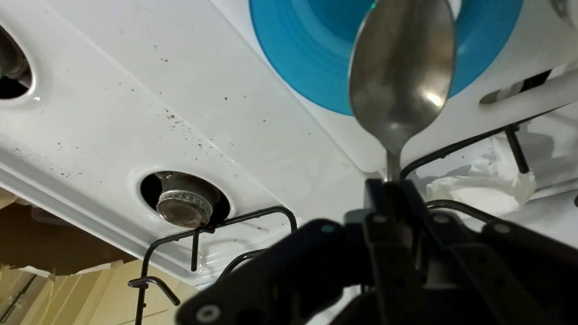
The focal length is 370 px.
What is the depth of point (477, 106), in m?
0.255
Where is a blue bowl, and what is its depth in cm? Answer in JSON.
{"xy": [308, 16], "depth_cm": 21.1}
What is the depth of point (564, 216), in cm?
31.2
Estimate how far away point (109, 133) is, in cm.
35.4
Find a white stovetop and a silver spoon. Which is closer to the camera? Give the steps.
White stovetop: at (142, 58), depth ≈ 26.0 cm
Silver spoon: at (404, 56), depth ≈ 15.1 cm
Depths: 15.1 < 26.0
Closer: silver spoon
